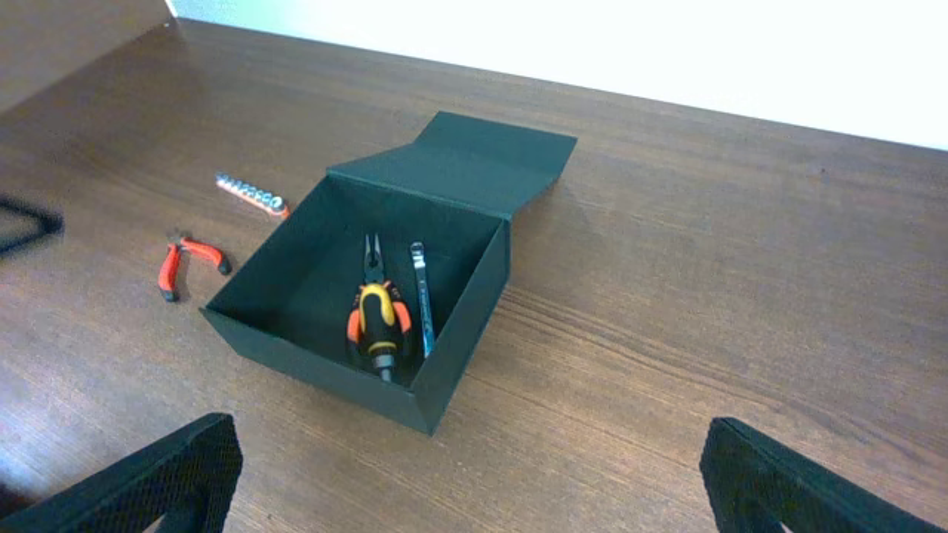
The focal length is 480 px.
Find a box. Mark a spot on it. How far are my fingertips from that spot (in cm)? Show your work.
Where the fingertips would meet: pixel (468, 441), depth ≈ 9.5 cm
Box: pixel (436, 191), depth ≈ 46.0 cm
Ahead = object depth - fingertip depth = 46.0 - 9.5 = 36.5 cm
Right of the fingertips ≈ -3.2 cm
Down from the fingertips ≈ -10.5 cm
Total distance = √(ahead² + right² + down²) = √(36.5² + (-3.2)² + (-10.5)²) = 38.1 cm
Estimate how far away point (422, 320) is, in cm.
44.6
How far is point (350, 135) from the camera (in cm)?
66.9
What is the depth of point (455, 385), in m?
0.415
